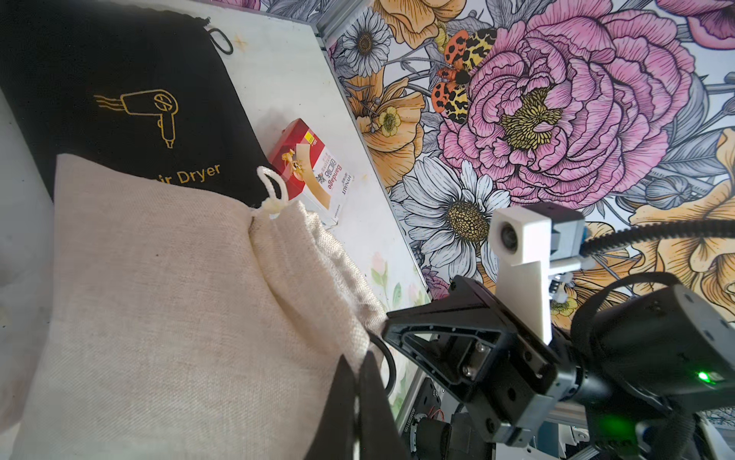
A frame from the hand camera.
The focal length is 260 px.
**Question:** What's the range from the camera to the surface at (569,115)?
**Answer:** 45.4 centimeters

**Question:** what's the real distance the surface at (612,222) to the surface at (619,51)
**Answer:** 26.7 centimeters

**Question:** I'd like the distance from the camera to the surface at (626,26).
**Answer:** 38.2 centimeters

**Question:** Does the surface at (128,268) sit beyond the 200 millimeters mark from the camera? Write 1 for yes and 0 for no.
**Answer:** 0

